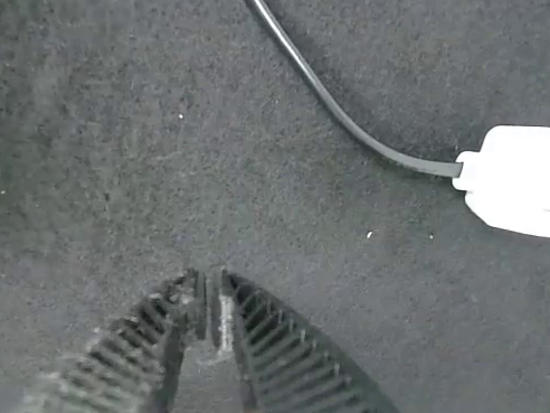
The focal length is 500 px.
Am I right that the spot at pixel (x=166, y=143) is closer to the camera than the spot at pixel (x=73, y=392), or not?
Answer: no
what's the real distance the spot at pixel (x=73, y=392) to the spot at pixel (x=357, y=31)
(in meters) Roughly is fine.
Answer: 0.12 m
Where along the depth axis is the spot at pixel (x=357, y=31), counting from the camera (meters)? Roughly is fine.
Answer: 0.15 m
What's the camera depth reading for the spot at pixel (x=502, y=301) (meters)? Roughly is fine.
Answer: 0.18 m
